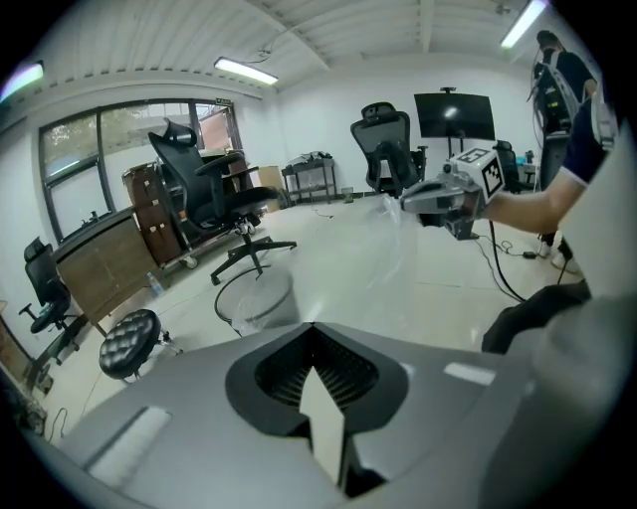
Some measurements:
Which object lies further away from the lens, the point at (404, 152) or the point at (282, 237)?
The point at (282, 237)

Let me check the distance from the point at (292, 130) to the point at (404, 152). Say it as you would aloud.
Two hundred eighty-three centimetres

Depth reading at the point at (189, 217)? Say it as you would aloud.
Sixty-eight centimetres

Work out how far the point at (292, 130) is from the camera's viewpoint. Say it as you would aloud.
Two hundred seventy-six centimetres

quick q: the point at (354, 187) under 500 centimetres from the cam? Write 1 for yes and 0 for no.
1

What's the depth of the point at (324, 372) in this frame? Say it as you would aloud.
Nine centimetres

